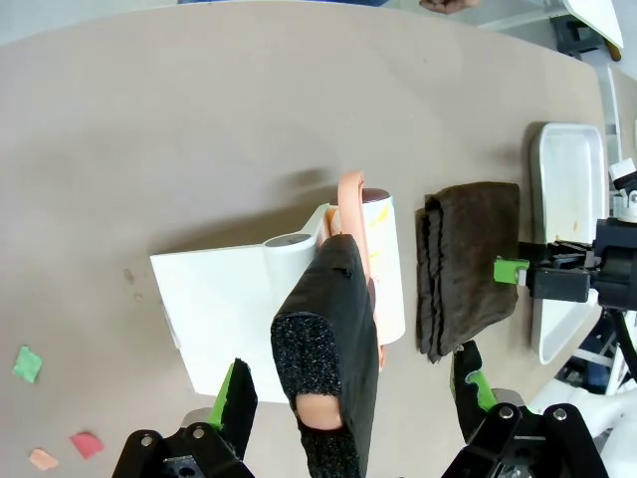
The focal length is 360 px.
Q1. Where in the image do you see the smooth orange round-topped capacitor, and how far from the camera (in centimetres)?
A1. I can't tell, because I don't see any smooth orange round-topped capacitor.

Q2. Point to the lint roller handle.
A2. (352,217)

